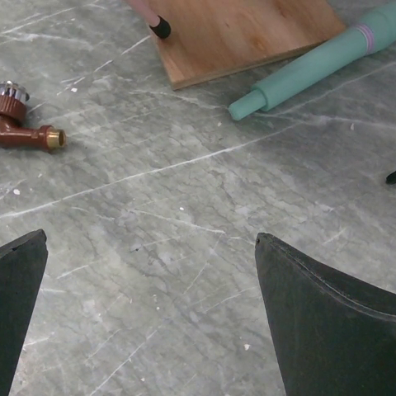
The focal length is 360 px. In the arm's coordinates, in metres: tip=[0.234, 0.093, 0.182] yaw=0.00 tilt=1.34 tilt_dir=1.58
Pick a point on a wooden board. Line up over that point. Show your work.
Wooden board: at (235, 33)
Where the gripper would land: (172, 311)
Error right in the picture ≈ 0.082 m
Error up in the picture ≈ 0.320 m
Picture right, in the arm's axes = (cos(yaw), sin(yaw)) = (cos(0.00), sin(0.00)) = (1.000, 0.000)
Picture up, in the arm's axes = (-sin(yaw), cos(yaw)) = (0.000, 1.000)
Move = error right × picture right + error up × picture up = 0.082 × (1.000, 0.000) + 0.320 × (0.000, 1.000) = (0.082, 0.320) m
Goal = tip + move = (0.234, 0.093) + (0.082, 0.320) = (0.316, 0.413) m
Length of the move = √(0.082² + 0.320²) = 0.330 m
Already lined up (within 0.02 m)? 0.330 ≥ 0.02, so no
